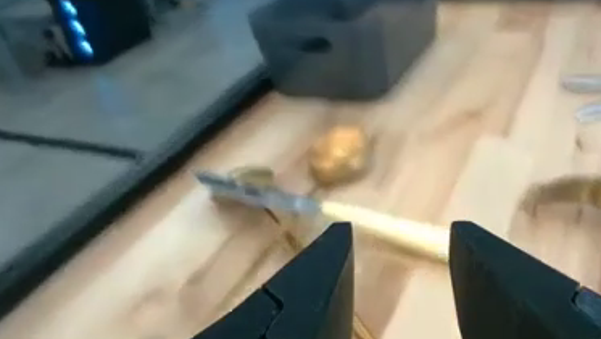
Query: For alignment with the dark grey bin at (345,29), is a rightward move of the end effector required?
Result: nope
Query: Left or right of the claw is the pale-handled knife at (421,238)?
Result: right
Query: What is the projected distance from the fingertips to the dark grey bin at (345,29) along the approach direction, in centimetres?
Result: 38.5 centimetres
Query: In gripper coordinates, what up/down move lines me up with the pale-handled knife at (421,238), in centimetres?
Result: down by 10.0 centimetres
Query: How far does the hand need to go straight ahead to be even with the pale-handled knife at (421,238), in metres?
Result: 0.185 metres
